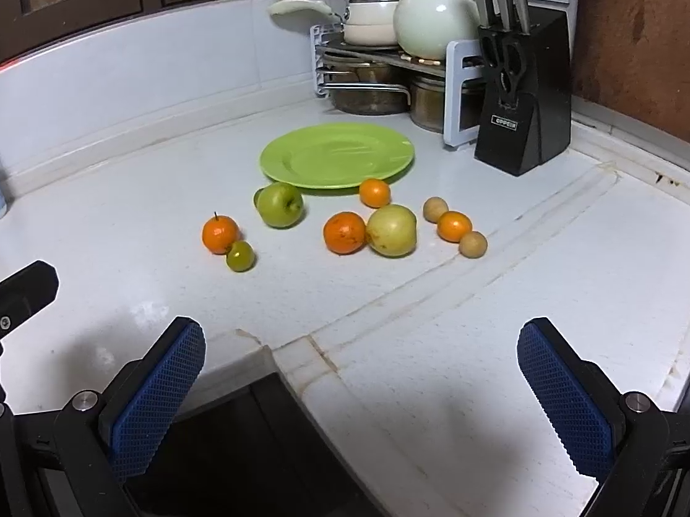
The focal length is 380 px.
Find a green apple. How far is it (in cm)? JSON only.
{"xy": [279, 204], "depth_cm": 40.0}
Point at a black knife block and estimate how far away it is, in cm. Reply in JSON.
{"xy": [521, 102], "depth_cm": 46.5}
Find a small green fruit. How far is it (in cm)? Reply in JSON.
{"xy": [241, 255], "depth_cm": 35.3}
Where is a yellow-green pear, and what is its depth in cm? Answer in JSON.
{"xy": [392, 230], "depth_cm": 35.1}
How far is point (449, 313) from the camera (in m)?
0.308
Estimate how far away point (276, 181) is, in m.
0.520
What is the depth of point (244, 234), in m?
0.414
